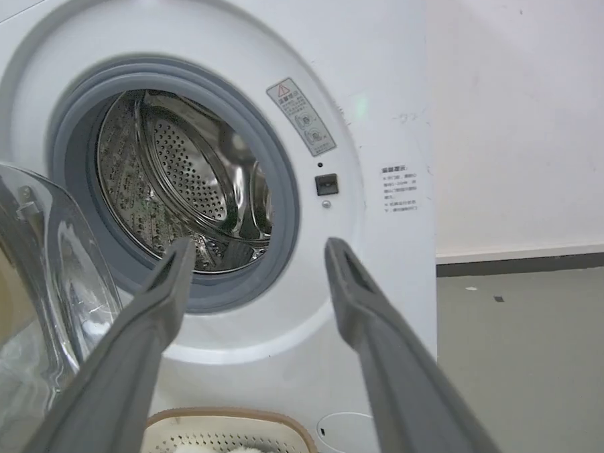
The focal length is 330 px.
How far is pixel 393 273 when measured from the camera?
0.36m

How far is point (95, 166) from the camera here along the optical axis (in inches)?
17.02

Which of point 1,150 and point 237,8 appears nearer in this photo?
point 237,8

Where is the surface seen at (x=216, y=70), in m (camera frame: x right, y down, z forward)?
(-0.083, -0.152, 0.312)

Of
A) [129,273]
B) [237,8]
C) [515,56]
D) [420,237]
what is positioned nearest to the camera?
[237,8]

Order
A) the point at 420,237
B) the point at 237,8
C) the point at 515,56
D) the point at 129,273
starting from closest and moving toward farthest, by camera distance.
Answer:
1. the point at 237,8
2. the point at 420,237
3. the point at 129,273
4. the point at 515,56

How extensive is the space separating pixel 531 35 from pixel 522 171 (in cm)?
27.1

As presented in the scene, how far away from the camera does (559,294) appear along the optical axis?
0.82 meters

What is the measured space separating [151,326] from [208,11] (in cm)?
31.2

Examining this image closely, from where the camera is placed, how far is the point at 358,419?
1.562 feet

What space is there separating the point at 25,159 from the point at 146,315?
18.22 inches

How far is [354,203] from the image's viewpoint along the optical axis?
0.35 m

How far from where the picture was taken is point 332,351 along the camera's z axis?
0.42 meters

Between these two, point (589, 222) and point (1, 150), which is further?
point (589, 222)

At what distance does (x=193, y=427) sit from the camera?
0.50 metres

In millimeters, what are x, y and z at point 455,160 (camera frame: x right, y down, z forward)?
(341, -148, 790)

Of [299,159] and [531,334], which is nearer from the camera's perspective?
[299,159]

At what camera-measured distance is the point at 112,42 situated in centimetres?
31.2

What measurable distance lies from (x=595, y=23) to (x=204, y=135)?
77.5 centimetres

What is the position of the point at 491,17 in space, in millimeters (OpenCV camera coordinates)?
(354, -394, 658)

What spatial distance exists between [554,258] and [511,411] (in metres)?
0.43

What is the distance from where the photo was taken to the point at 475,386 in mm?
643

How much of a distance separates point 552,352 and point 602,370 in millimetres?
77
